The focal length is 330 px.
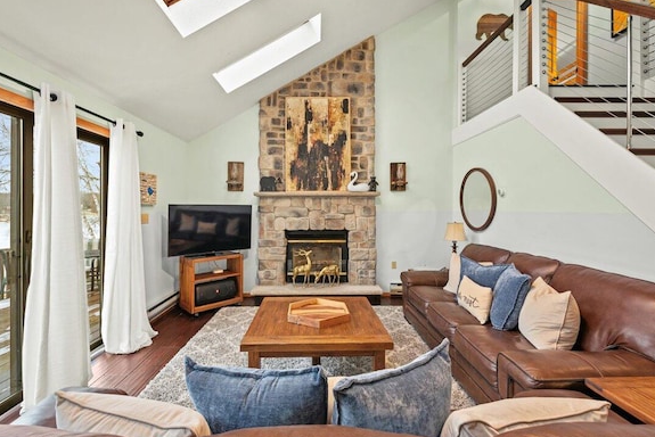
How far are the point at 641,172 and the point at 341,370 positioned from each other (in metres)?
2.46

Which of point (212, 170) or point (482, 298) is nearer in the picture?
point (482, 298)

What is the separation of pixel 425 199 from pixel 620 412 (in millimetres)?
3896

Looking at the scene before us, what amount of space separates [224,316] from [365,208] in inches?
96.8

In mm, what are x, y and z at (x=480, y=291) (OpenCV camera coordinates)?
(1228, 592, 2747)

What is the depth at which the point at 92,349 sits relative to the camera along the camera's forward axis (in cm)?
303

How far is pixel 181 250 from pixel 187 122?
67.1 inches

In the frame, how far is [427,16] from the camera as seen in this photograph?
5016 mm

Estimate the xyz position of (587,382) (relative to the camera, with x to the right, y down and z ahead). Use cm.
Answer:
(114, 72, 152)

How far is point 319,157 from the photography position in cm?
502

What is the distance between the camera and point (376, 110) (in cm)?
509

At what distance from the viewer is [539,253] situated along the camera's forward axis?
3.14m

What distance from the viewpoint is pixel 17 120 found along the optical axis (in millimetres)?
2220

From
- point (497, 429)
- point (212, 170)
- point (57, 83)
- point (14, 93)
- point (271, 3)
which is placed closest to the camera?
point (497, 429)

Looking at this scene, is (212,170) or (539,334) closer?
(539,334)

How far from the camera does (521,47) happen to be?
3.43m

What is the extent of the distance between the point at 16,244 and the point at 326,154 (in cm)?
369

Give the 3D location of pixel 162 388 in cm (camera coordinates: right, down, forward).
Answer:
(-121, 124, 241)

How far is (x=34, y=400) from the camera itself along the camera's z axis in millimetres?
2089

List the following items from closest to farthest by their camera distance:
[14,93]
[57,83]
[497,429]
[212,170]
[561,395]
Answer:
[497,429] → [561,395] → [14,93] → [57,83] → [212,170]

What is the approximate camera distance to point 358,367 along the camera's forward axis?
2.78m

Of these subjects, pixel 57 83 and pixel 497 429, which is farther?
pixel 57 83

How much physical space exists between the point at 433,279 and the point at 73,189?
3440 millimetres
